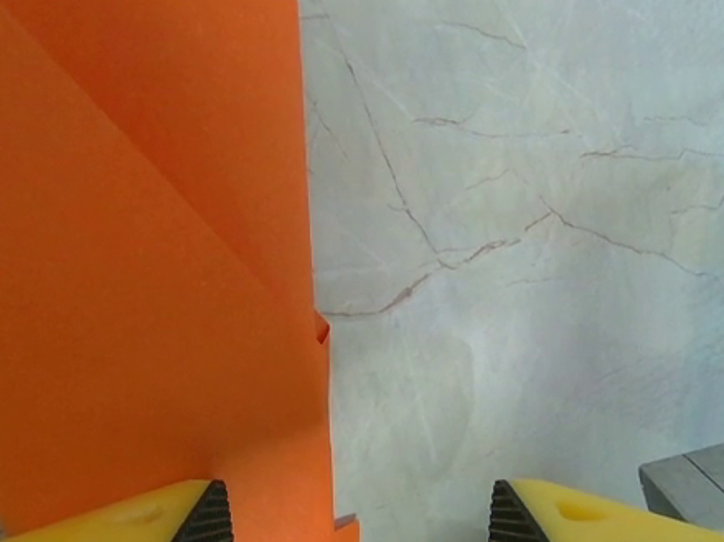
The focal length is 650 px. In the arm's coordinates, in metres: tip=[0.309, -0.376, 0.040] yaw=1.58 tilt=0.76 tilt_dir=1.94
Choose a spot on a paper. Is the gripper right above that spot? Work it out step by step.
Paper: at (75, 256)
Where the gripper would land: (296, 472)
Gap right in the image: about -0.031 m
Gap up in the image: about 0.039 m
Image right, in the arm's axes = (cos(yaw), sin(yaw)) = (cos(1.58), sin(1.58)) = (-0.009, 1.000)
Image up, in the arm's axes = (-sin(yaw), cos(yaw)) = (-1.000, -0.009)
Move = gap right * image right + gap up * image up = -0.031 * (-0.009, 1.000) + 0.039 * (-1.000, -0.009) = (-0.039, -0.031) m
New position = tip + move = (0.309, -0.376) + (-0.039, -0.031) = (0.270, -0.407) m
Length of the move = sqrt((-0.039)^2 + (-0.031)^2) = 0.050 m
Lined up (within 0.02 m)? 0.050 >= 0.02, so no
